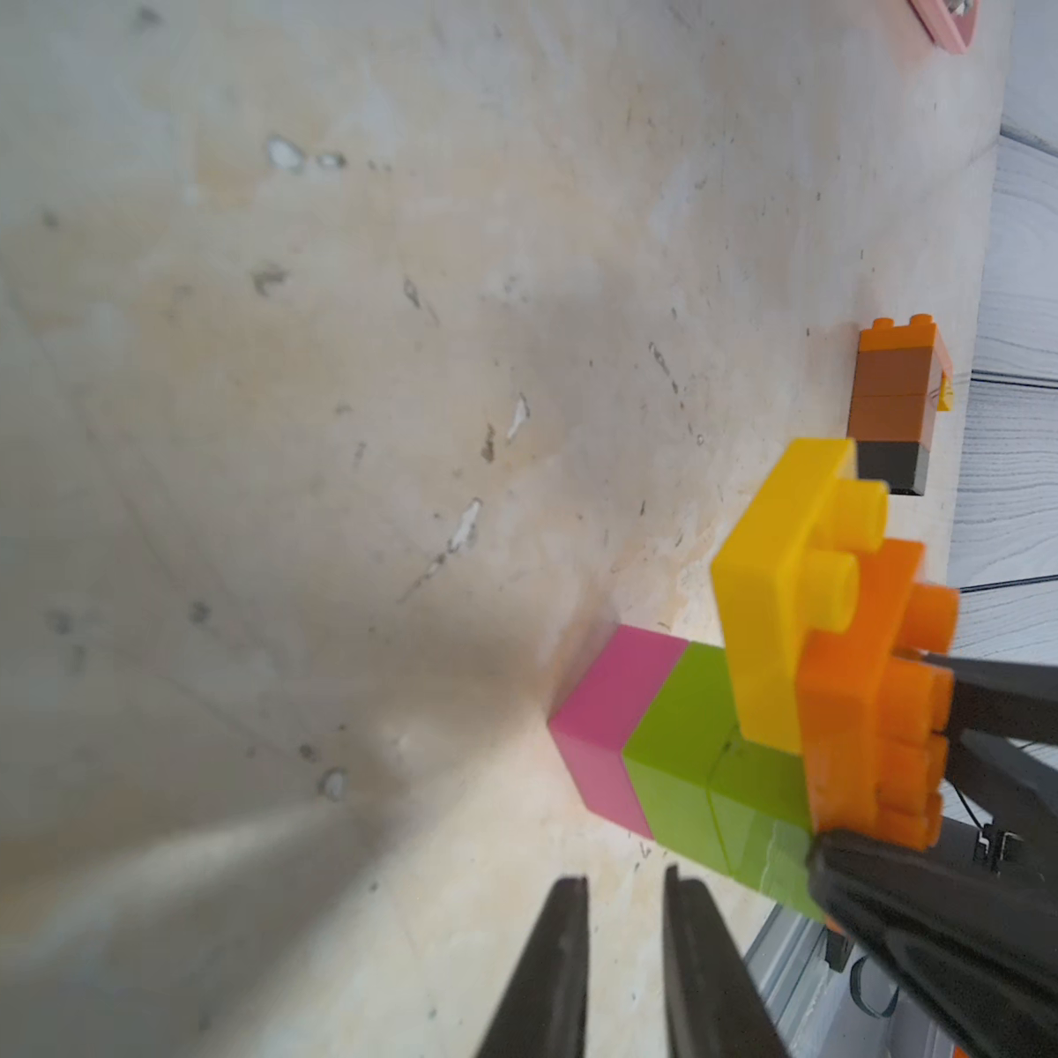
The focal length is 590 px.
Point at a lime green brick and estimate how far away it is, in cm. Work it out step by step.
Position in the image: (673, 751)
Edges: (623, 755), (718, 759)
Apparent size = √((718 - 623)² + (759 - 755)²) = 95 px
Physical size ≈ 1.8 cm
Distance = focal length × physical size / apparent size = 590 × 1.8 / 95 = 11.2 cm
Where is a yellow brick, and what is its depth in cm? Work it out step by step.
Position in the image: (784, 567)
Edges: (715, 557), (854, 611)
Apparent size = √((854 - 715)² + (611 - 557)²) = 149 px
Physical size ≈ 2.1 cm
Distance = focal length × physical size / apparent size = 590 × 2.1 / 149 = 8.3 cm
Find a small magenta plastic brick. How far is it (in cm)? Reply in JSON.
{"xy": [602, 714], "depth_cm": 12.5}
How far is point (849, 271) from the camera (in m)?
0.250
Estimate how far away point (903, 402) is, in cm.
25.9
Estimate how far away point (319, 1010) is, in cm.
9.0
